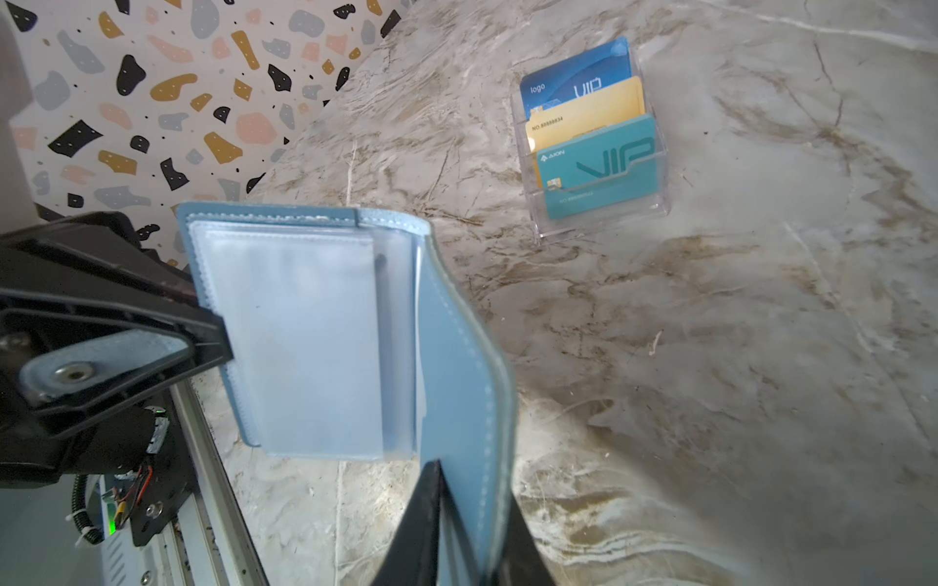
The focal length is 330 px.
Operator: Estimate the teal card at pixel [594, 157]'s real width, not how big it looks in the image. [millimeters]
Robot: Approximately 54 millimeters
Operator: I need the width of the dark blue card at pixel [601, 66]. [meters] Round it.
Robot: Approximately 0.03 meters
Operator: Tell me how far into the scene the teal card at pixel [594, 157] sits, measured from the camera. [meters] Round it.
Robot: Approximately 0.26 meters
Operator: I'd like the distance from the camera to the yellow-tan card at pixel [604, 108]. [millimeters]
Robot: Approximately 259 millimeters
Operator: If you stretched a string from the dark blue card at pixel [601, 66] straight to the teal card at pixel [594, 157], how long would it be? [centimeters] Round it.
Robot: Approximately 7 centimeters
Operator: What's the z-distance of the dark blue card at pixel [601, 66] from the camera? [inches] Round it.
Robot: Approximately 10 inches
